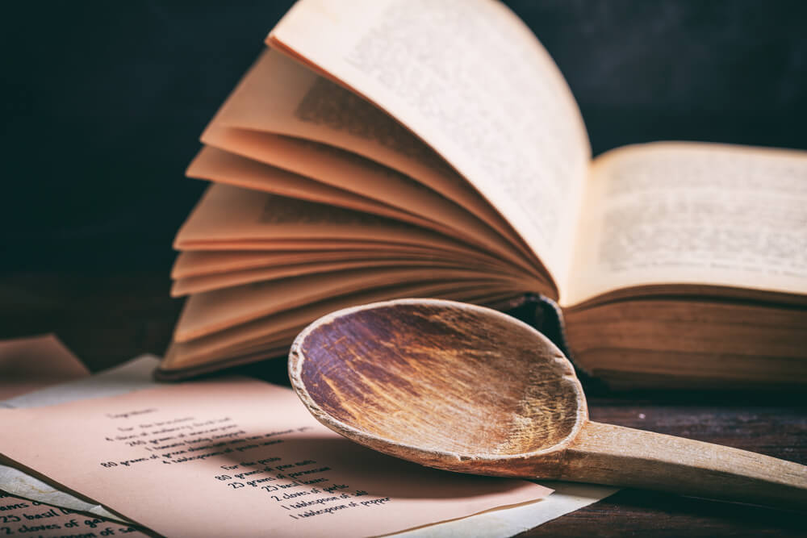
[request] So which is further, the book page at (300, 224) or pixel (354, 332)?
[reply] the book page at (300, 224)
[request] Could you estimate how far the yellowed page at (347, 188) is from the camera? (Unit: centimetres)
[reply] 40.4 cm
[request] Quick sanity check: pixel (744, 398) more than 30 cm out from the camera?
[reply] yep
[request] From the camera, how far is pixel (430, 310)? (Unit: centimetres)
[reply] 37.0 cm
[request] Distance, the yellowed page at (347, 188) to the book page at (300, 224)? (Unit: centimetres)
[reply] 2.4 cm
